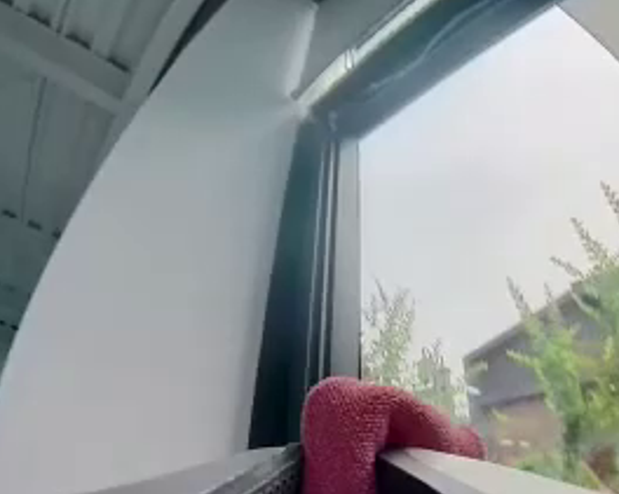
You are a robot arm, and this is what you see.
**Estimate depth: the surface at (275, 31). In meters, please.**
Estimated at 0.796 m.

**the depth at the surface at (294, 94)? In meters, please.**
It's 0.696 m away.

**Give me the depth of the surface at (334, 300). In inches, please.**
It's 17.8 in away.

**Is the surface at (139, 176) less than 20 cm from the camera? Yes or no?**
no

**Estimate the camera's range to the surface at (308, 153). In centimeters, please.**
62.2 cm.

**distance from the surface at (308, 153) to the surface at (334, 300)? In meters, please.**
That's roughly 0.292 m.

